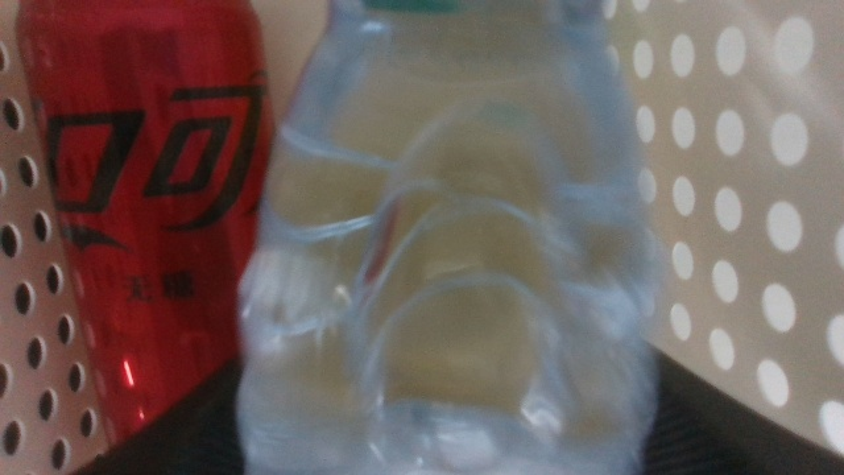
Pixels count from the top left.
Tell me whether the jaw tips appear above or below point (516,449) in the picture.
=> In the picture, the jaw tips are above point (516,449).
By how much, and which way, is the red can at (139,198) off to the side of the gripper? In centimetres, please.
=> About 8.1 centimetres left.
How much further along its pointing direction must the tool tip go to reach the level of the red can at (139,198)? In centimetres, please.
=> Approx. 5.6 centimetres.
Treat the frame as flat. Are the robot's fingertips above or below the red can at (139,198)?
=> In the frame, the robot's fingertips are below the red can at (139,198).
